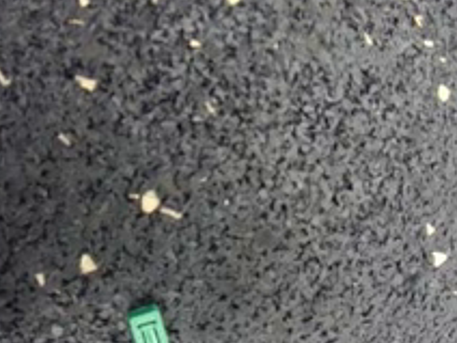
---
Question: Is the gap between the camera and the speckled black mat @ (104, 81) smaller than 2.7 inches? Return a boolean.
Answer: False

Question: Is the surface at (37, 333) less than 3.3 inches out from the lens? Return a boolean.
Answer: False

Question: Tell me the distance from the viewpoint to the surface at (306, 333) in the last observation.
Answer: 5.2 inches.

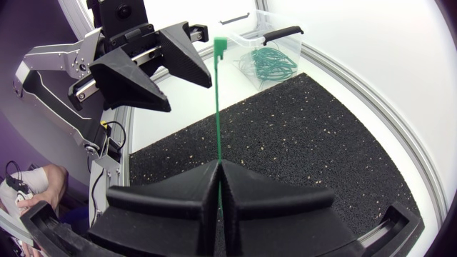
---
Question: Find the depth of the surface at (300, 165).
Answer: 11.1 inches.

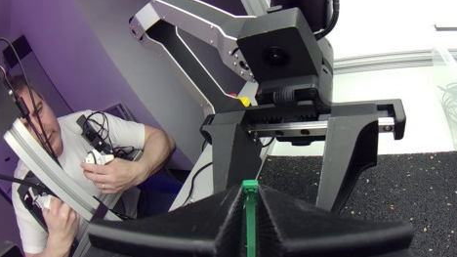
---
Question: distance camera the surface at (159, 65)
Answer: 54.8 inches.

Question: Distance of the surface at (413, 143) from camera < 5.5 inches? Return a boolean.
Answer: False

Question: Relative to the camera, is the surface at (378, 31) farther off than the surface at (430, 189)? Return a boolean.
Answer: True

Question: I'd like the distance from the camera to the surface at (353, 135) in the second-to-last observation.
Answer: 10.8 inches.

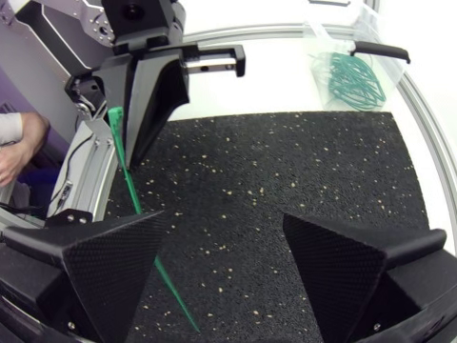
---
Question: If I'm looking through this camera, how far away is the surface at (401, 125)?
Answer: 13.9 inches.

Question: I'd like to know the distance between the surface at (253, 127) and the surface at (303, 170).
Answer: 5.0 inches.

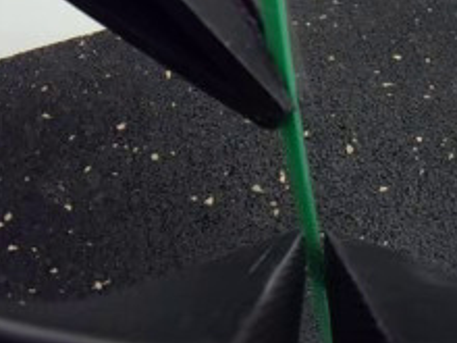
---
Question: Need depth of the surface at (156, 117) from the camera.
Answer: 13.2 inches.

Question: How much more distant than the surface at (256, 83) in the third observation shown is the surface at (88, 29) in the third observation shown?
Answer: 7.4 inches.

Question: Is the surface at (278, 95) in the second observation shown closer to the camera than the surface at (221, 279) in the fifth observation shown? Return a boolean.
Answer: False

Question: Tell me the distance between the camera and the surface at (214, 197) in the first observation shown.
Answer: 4.9 inches.

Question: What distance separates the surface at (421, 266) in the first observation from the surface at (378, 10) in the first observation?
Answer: 3.0 inches.

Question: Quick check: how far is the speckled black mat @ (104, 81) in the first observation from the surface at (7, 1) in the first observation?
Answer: 1.3 inches.

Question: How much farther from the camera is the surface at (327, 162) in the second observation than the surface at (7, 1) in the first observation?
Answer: 6.2 inches.

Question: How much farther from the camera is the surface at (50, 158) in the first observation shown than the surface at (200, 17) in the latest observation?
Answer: 1.7 inches.

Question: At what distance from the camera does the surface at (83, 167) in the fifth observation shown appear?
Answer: 12.7 inches.

